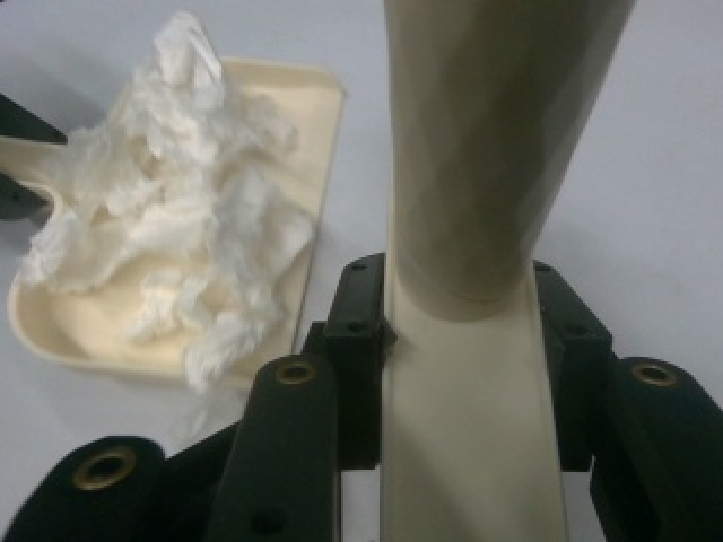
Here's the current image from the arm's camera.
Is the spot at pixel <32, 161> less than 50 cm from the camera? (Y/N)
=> Y
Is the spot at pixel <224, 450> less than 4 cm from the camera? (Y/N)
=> N
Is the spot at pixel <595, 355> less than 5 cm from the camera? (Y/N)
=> N
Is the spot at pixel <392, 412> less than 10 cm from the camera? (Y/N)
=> Y
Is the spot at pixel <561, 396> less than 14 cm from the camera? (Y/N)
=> Y
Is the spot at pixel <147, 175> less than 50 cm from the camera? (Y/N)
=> Y
